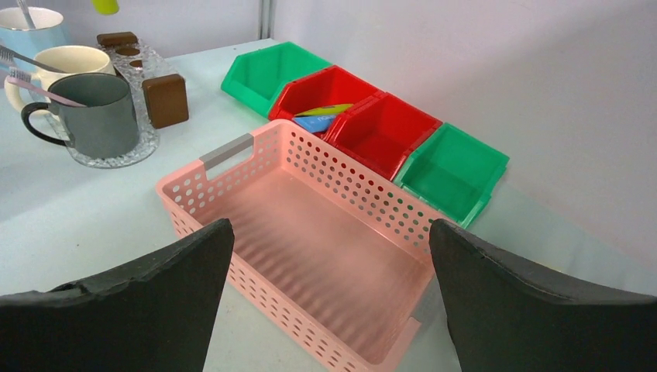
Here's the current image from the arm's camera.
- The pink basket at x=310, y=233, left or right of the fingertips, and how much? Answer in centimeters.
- left: 2.7 cm
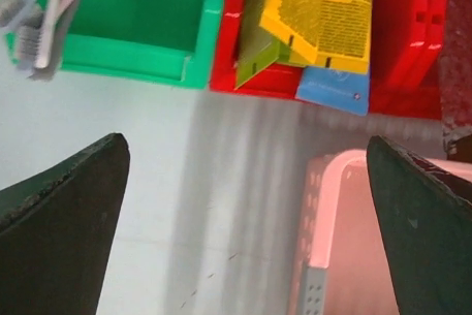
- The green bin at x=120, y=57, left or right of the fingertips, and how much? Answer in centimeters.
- left: 7.8 cm
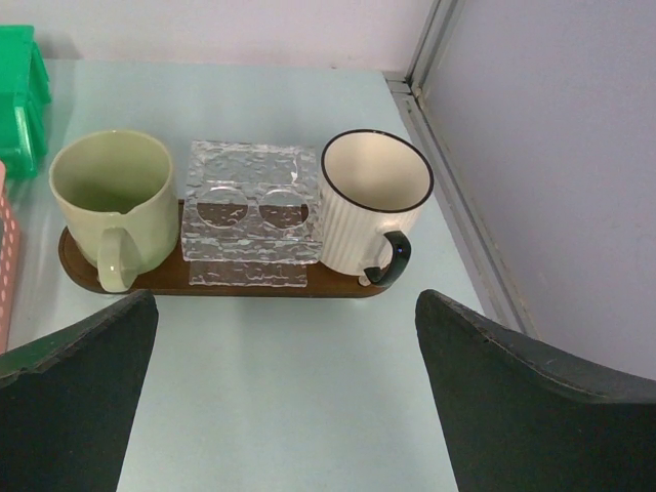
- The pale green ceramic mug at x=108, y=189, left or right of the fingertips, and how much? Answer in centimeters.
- left: 14.8 cm
